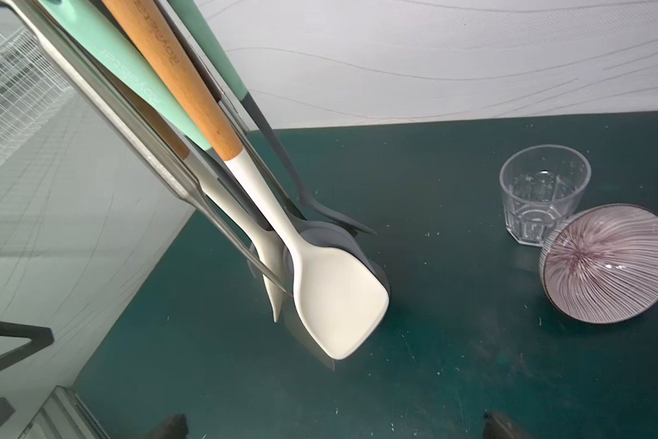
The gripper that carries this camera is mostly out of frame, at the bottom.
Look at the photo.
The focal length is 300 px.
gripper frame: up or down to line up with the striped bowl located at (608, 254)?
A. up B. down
B
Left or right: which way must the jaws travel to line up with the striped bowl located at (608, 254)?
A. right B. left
A
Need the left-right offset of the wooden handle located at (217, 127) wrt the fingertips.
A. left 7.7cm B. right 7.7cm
A
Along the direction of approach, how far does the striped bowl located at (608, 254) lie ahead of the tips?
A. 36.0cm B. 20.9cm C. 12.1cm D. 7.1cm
B
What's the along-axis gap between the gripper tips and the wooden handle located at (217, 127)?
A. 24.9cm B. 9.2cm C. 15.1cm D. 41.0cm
C
